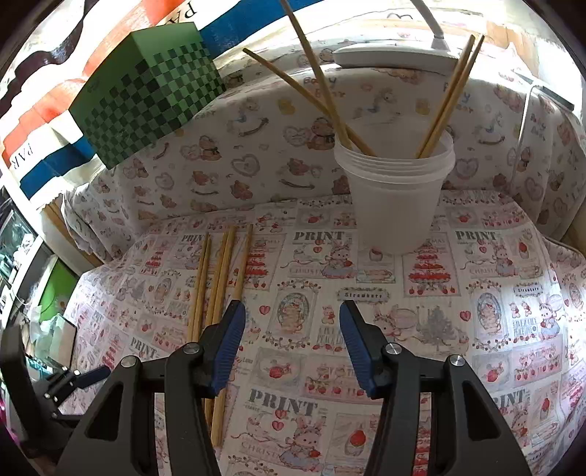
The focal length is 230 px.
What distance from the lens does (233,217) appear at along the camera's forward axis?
29.8cm

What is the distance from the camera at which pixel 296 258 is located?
22.7 cm

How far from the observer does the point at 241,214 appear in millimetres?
296

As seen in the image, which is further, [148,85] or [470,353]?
[148,85]

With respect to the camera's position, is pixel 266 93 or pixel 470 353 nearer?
pixel 470 353

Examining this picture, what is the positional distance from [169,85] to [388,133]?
0.229 metres

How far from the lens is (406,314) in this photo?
0.519 feet

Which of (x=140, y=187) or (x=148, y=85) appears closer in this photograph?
(x=148, y=85)

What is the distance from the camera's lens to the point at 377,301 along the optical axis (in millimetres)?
174

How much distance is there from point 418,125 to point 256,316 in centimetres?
23.9

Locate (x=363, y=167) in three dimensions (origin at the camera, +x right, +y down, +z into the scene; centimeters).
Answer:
(4.6, -5.2, 13.6)

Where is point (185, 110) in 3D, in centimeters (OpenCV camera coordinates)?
(-11.7, -14.9, 19.2)

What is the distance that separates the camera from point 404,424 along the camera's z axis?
41 millimetres

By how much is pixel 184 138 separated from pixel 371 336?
0.272 m

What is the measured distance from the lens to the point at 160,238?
32.6 cm

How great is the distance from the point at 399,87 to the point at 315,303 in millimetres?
211

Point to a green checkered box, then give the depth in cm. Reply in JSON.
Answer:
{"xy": [147, 92], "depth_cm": 15.1}

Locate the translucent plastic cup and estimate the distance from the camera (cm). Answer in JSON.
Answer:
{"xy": [396, 198], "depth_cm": 14.3}

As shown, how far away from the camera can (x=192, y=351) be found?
0.237ft
